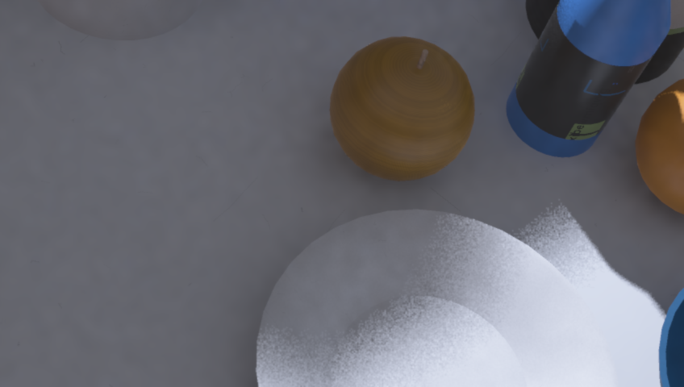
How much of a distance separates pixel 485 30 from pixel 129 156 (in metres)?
0.20

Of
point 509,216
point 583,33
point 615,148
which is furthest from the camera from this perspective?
point 615,148

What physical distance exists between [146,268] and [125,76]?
10.3 cm

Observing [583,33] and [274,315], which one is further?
[583,33]

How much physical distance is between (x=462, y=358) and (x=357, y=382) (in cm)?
4.8

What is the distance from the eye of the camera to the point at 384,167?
1.598ft

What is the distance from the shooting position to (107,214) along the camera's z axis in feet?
1.57

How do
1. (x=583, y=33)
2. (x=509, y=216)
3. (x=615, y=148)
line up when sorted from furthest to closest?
(x=615, y=148)
(x=509, y=216)
(x=583, y=33)

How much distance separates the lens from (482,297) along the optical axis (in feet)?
1.59

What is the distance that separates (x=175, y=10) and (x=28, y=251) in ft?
0.46

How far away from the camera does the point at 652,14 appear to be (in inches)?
18.62

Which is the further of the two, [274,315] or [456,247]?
[456,247]

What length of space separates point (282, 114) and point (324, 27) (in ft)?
0.20

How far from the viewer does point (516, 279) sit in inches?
19.07

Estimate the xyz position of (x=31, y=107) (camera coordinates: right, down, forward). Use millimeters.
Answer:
(-140, -39, 499)

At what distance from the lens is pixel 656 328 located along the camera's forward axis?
0.50 m

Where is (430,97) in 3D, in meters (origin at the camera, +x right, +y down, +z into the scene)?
(0.038, -0.041, 0.474)

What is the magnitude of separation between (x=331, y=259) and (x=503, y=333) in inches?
3.23

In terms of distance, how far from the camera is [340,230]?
1.549 ft

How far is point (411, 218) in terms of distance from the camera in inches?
19.04

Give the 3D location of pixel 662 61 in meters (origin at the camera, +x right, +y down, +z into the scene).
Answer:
(0.166, -0.068, 0.575)

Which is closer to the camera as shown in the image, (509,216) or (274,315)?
(274,315)

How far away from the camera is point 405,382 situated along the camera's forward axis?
459 mm
